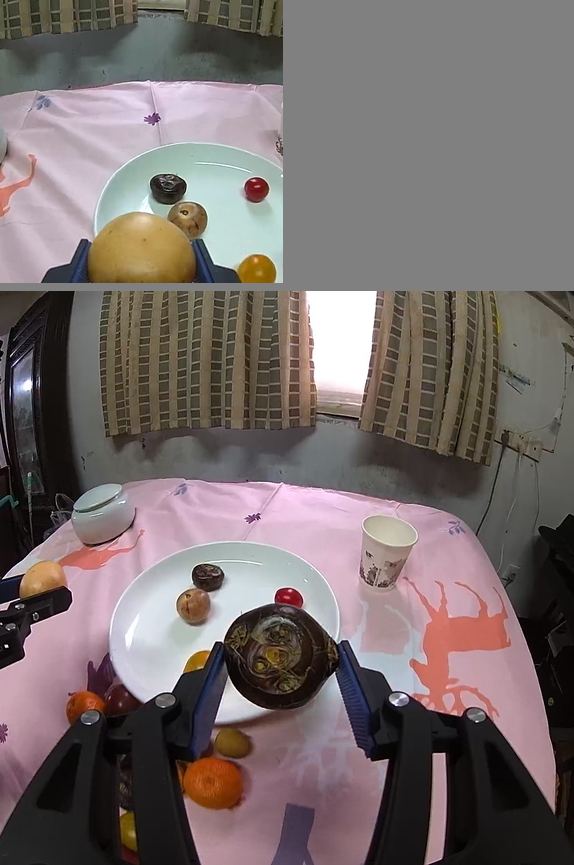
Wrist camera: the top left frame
Q1. Planning a pinch grasp: is the dark fruit at (168,187) narrower than the 6 centimeters finger gap?
a: Yes b: No
A1. a

Q2. Estimate the camera's range to the red tomato at (256,189).
a: 16.7 centimeters b: 53.2 centimeters c: 29.8 centimeters d: 95.1 centimeters
A2. c

Q3. What's the camera's distance to the dark fruit at (168,187)?
a: 29.5 centimeters b: 18.7 centimeters
A3. a

Q4. Which is nearest the camera out of the round yellow-tan fruit at (141,262) and the yellow tomato at (256,273)?
a: the yellow tomato b: the round yellow-tan fruit
A4. b

